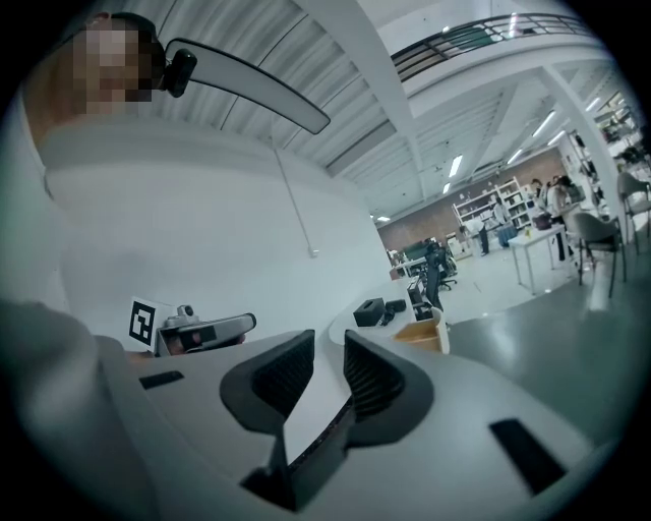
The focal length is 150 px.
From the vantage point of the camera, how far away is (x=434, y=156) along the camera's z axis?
259.8 cm

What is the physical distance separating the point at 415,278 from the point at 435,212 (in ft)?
12.135

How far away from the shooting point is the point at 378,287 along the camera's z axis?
65.65 inches

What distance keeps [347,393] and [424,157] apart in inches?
159.93

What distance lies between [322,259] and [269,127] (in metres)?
1.390

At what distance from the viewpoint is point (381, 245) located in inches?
109.34

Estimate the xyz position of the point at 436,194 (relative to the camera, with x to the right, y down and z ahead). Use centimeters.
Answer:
(385.0, -224.9, 454.1)

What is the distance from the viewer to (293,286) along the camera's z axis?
3.366ft

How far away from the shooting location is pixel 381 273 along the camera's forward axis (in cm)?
231.8

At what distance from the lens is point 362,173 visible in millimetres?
2671

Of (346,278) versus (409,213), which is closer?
(346,278)

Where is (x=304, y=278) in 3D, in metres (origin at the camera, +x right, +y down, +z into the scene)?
(-0.175, 0.150, 1.126)

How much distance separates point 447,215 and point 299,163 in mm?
5319

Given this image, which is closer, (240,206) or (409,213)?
(240,206)

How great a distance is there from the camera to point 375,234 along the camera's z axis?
273.5 centimetres

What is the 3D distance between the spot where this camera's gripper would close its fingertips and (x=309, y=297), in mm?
1030

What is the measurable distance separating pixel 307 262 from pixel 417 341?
92.0 cm

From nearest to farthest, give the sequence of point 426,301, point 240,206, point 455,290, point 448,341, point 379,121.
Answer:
1. point 448,341
2. point 240,206
3. point 379,121
4. point 426,301
5. point 455,290

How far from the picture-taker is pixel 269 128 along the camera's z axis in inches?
45.97

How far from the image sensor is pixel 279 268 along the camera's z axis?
3.250 feet

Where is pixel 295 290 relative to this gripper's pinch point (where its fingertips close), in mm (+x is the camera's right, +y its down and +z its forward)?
(-218, 169, 920)

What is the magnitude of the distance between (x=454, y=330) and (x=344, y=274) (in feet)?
4.561

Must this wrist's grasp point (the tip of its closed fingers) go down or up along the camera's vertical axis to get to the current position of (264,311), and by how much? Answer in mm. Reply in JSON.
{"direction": "down", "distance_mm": 254}

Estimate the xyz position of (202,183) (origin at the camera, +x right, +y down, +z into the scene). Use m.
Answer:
(-0.780, -0.465, 0.742)

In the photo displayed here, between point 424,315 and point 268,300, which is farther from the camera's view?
point 424,315

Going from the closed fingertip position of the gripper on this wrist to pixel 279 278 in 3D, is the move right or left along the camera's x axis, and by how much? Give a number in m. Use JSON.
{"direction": "left", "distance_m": 0.311}

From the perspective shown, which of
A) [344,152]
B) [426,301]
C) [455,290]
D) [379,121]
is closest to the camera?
[379,121]
